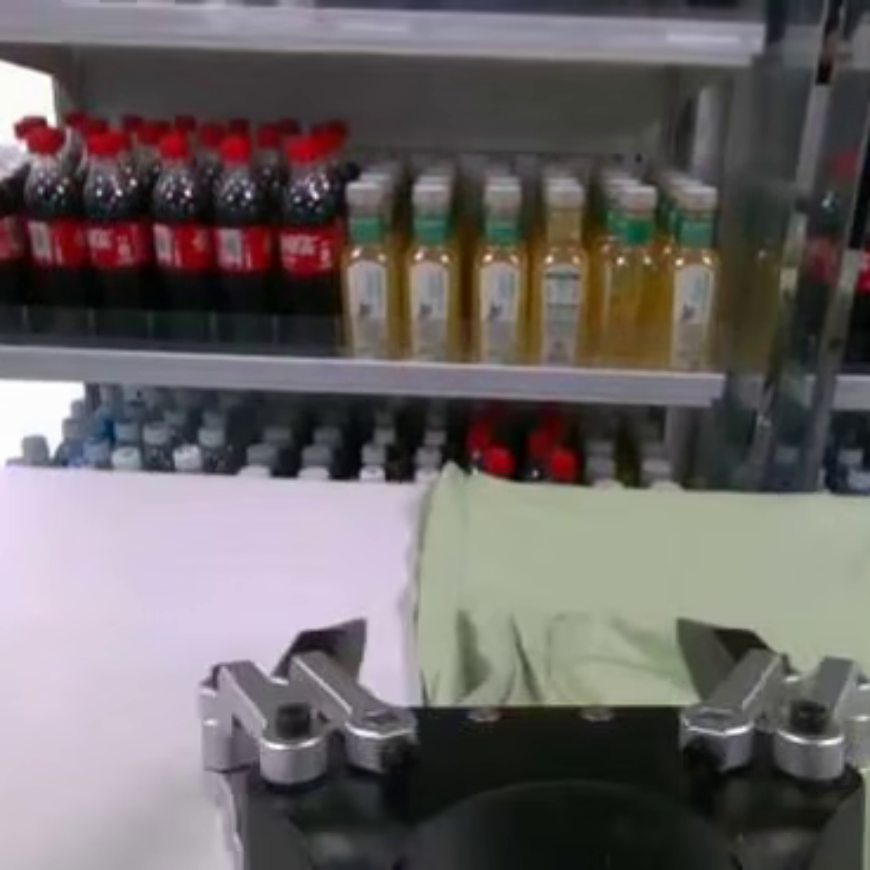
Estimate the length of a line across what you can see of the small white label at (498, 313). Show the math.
Physical size ≈ 11.0 cm
Edges: (498, 263), (498, 362)
Size in pixels = 362 − 263 = 99 px
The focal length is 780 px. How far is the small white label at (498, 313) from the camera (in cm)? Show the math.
Distance = focal length × physical size / size in pixels = 780 × 11.0 / 99 = 86.7 cm
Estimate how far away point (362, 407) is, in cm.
114.0
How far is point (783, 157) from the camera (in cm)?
74.8
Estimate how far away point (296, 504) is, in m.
0.397
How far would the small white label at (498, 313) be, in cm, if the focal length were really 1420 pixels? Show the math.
Distance = focal length × physical size / size in pixels = 1420 × 11.0 / 99 = 157.8 cm
